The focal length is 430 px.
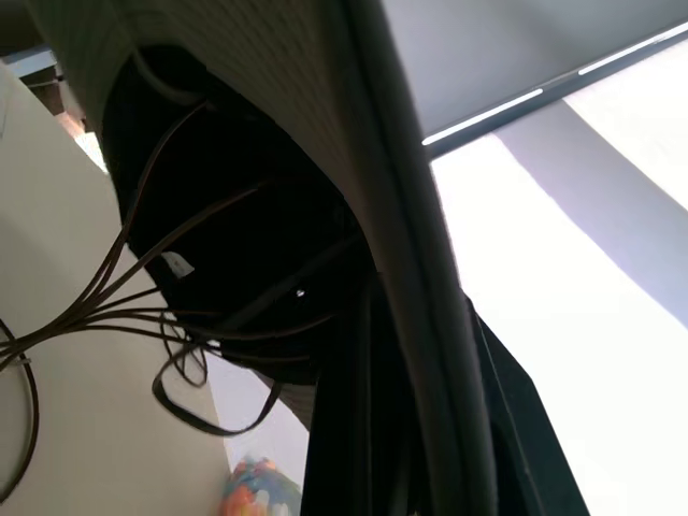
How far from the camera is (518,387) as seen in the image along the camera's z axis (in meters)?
0.067

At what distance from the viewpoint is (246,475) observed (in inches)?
20.73

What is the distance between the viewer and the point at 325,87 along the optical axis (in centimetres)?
5.6

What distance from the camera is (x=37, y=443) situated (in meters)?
0.319

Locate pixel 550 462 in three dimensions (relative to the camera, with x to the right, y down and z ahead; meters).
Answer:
(0.030, 0.029, 0.059)

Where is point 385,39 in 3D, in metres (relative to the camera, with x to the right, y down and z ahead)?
(0.006, -0.027, 0.052)

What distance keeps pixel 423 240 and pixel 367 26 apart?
27mm

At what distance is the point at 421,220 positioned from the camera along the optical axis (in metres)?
0.056

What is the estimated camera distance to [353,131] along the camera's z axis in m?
0.055

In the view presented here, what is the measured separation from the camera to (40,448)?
31.8 centimetres

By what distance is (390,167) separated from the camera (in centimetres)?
5.5

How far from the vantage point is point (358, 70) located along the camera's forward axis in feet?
0.169

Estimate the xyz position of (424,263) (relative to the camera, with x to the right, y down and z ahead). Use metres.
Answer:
(0.012, 0.001, 0.058)
